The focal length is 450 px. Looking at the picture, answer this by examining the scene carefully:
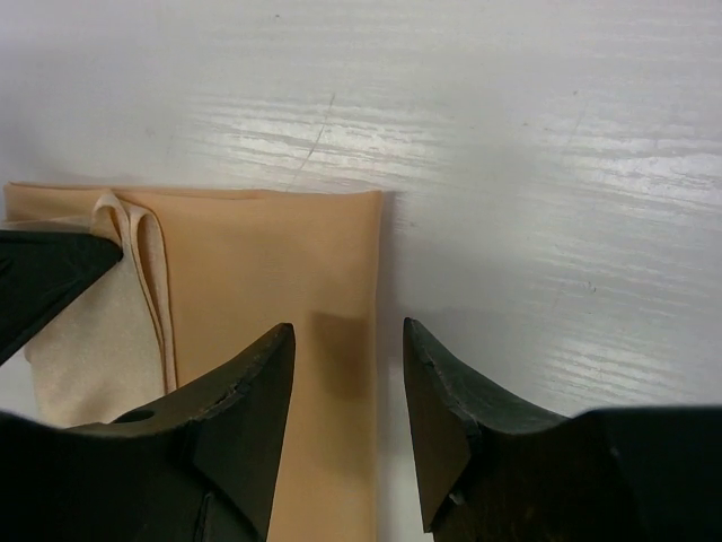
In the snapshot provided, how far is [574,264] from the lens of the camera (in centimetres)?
14.7

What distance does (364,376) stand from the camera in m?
0.173

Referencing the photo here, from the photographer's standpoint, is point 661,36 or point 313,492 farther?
point 313,492

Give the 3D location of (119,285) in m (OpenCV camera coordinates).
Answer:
(-0.106, 0.005, 0.192)

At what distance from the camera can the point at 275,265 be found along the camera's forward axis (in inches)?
6.83

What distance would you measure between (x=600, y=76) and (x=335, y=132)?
0.281 feet

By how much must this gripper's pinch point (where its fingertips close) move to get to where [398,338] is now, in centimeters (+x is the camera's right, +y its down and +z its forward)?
(1.9, 0.5, 1.8)

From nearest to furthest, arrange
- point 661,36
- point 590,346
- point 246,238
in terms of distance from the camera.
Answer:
1. point 661,36
2. point 590,346
3. point 246,238

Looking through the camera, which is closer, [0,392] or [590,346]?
[590,346]

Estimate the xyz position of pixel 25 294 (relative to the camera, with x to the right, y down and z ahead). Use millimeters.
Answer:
(-121, 7, 157)

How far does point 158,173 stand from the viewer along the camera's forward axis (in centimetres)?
17.8

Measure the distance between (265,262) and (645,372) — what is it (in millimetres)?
141

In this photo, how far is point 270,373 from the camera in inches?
4.01

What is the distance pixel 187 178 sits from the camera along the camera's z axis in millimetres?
175

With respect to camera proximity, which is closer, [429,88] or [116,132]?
[429,88]

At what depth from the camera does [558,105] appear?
139 mm

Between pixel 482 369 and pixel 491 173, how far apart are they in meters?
0.070

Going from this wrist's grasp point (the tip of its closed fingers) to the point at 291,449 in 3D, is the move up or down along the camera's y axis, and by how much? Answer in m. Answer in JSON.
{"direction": "down", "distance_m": 0.055}

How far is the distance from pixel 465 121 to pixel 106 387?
0.640ft

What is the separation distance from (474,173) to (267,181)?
75mm

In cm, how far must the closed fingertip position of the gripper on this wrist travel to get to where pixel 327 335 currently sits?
2.7

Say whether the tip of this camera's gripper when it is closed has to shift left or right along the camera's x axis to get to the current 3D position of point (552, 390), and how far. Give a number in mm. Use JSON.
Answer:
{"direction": "right", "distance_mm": 72}

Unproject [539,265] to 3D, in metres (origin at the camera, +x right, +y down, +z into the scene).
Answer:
(0.060, -0.003, 0.150)

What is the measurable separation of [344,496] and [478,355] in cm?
8.6

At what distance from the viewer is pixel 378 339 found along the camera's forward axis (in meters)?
0.170

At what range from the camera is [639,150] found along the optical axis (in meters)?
0.136

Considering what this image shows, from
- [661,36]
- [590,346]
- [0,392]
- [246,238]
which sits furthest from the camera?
[0,392]
